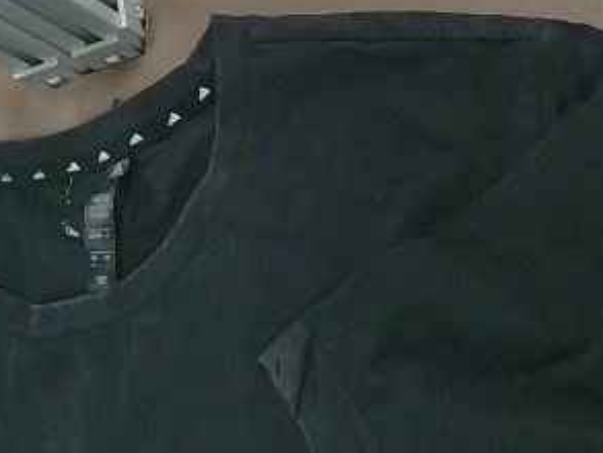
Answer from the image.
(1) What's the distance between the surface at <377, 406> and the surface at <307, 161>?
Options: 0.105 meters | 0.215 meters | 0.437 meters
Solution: 0.105 meters
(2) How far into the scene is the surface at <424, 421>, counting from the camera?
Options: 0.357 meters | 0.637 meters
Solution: 0.357 meters
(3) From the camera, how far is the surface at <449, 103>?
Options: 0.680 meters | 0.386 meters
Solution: 0.386 meters
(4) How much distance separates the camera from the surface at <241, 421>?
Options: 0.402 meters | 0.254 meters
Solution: 0.402 meters
